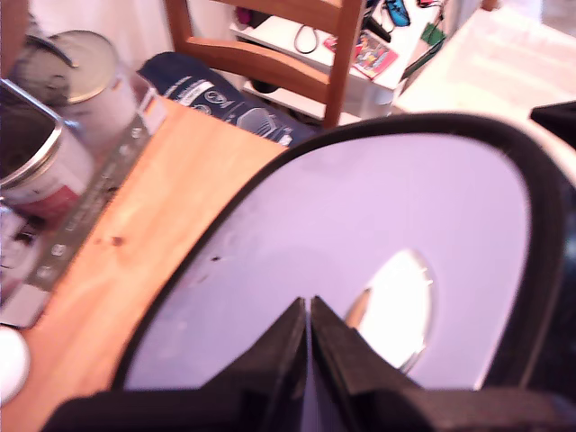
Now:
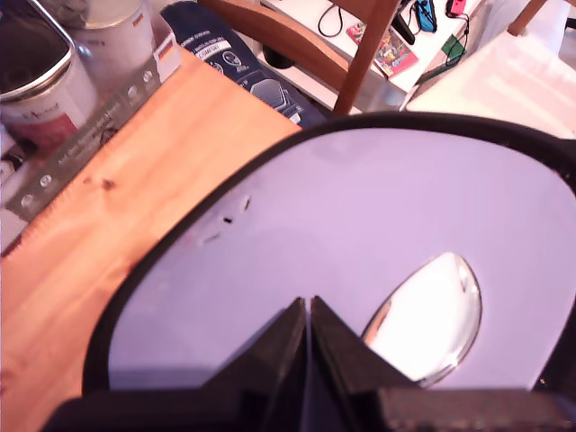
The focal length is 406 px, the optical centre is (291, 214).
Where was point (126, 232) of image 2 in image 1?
[142, 283]
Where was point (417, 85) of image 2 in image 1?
[404, 78]
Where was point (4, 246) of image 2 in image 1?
[29, 318]
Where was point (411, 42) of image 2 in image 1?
[388, 40]
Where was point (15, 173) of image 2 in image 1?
[29, 249]
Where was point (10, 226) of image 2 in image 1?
[32, 299]
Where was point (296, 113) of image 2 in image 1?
[285, 135]
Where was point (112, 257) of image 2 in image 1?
[133, 309]
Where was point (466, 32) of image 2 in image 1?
[442, 18]
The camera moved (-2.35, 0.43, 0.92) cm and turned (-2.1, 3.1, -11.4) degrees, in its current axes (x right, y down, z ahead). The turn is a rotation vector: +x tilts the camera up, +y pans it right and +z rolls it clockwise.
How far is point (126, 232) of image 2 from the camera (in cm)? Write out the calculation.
Same point in image 1: (142, 283)
Lens distortion: small
Corrected for the turn = (142, 283) rotated by (2.1, -3.1, 11.4) degrees = (108, 236)
Shift in x = 108 - 126 = -18 px
Pixels from centre = 108 - 291 = -183 px
Depth = (focal length * move right - pixels from centre * move ahead) / shift = (406 * (-2.35) - (-183) * 0.92) / (-18) = (-954.1 - (-168.36)) / (-18) = -785.74 / (-18) = 43.7 cm
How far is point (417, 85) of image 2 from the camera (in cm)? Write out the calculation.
Same point in image 1: (404, 78)
Lens distortion: small
Corrected for the turn = (404, 78) rotated by (2.1, -3.1, 11.4) degrees = (408, 86)
Shift in x = 408 - 417 = -9 px, too small to triangulate
Estimated depth ~ 103.3 cm
